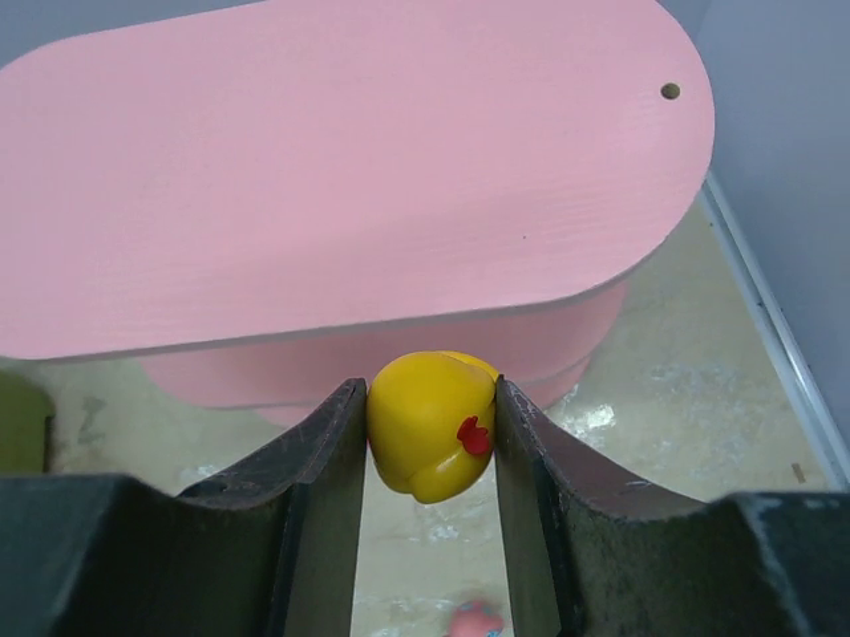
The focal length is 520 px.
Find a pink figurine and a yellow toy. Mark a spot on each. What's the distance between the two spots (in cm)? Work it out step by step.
Pink figurine: pixel (476, 617), depth ≈ 45.5 cm
Yellow toy: pixel (432, 398), depth ≈ 12.6 cm
Gap across the image ≈ 24.1 cm
Depth gap = 45.5 − 12.6 = 32.9 cm
Distance = √(gap across the image² + depth gap²) = √(24.1² + 32.9²) = 40.8 cm
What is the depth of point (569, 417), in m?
0.543
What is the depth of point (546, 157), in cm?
22.8
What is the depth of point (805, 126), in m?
0.482
